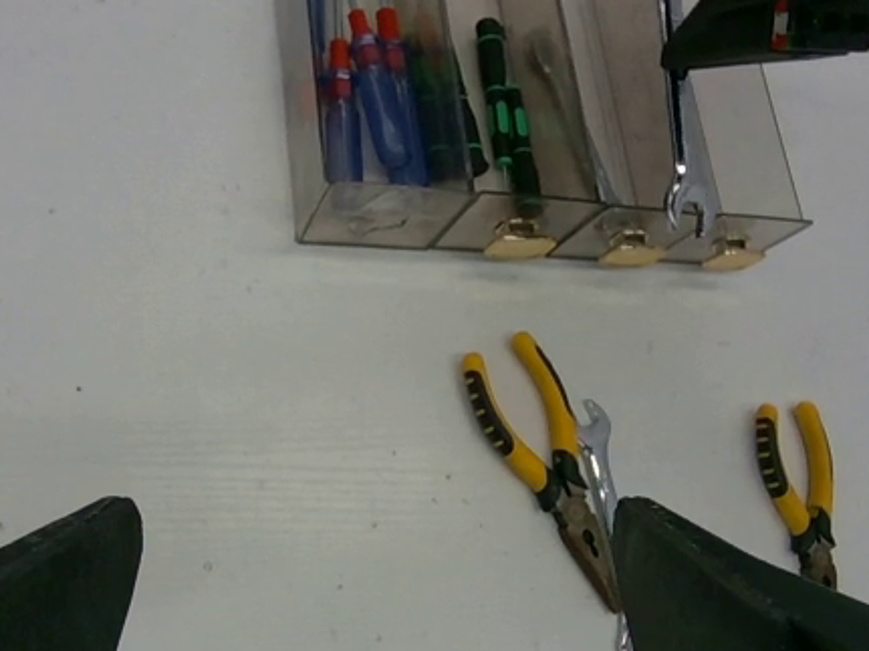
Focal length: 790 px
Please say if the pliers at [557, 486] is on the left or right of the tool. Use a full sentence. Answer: Aligning the TCP with the pliers at [557, 486] requires a shift to the right.
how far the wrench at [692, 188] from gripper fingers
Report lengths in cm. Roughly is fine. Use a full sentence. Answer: Measured from the fingertips, the wrench at [692, 188] is 40cm away.
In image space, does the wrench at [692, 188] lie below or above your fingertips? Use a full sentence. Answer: In the photo, the wrench at [692, 188] is above the fingertips.
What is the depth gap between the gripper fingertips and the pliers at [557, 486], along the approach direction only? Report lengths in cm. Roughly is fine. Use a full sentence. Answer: Along the tool axis, the pliers at [557, 486] sits beyond the tool tip by 17cm.
